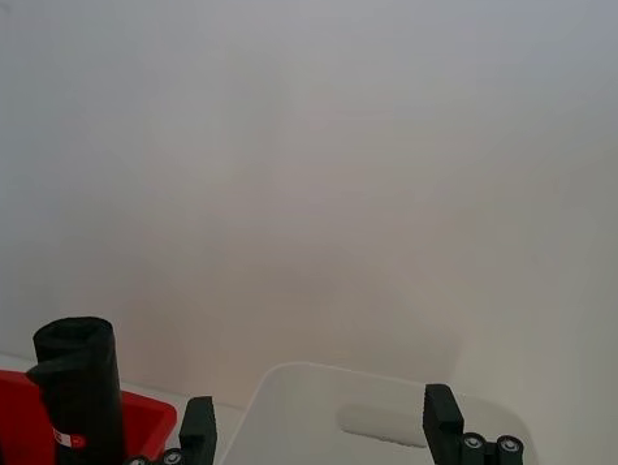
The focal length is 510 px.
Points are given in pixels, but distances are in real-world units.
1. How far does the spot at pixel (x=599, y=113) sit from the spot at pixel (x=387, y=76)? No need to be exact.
about 15 centimeters
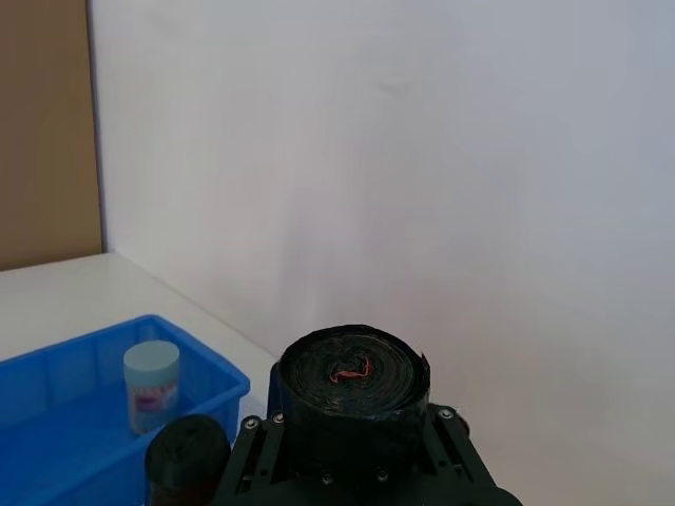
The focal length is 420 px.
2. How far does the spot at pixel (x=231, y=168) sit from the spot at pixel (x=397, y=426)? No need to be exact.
about 48 centimeters
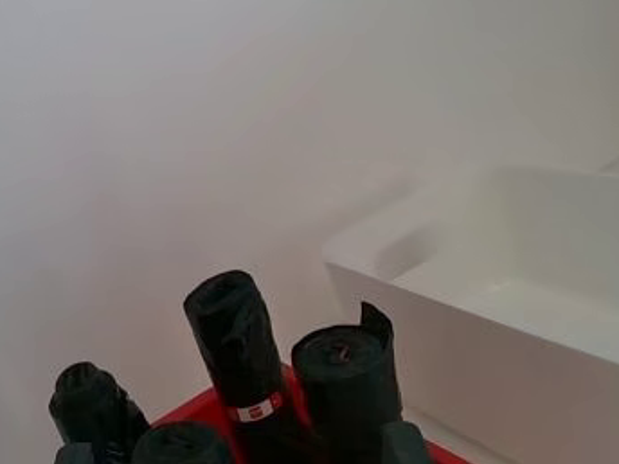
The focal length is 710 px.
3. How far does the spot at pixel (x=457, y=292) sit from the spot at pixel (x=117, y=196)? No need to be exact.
about 30 centimeters
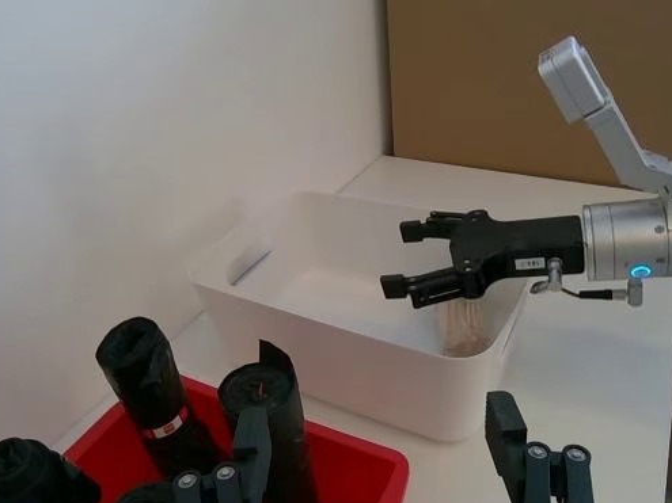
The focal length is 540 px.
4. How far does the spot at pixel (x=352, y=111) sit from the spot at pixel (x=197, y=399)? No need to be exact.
about 56 centimeters
